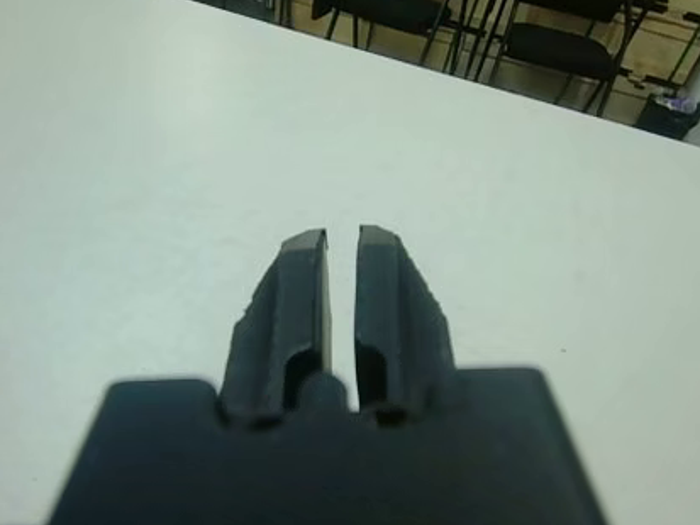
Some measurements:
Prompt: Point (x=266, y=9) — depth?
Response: approximately 2844 mm

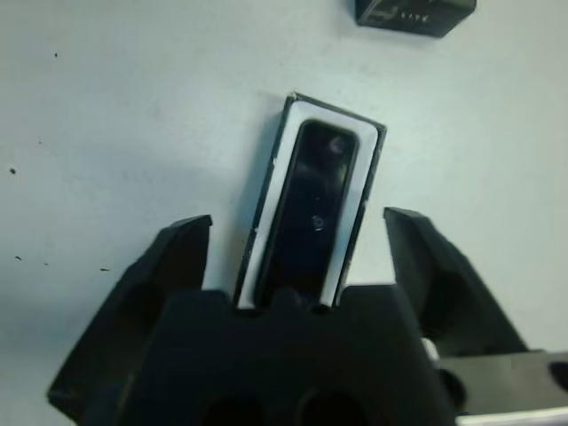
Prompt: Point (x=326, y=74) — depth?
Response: approximately 147 mm

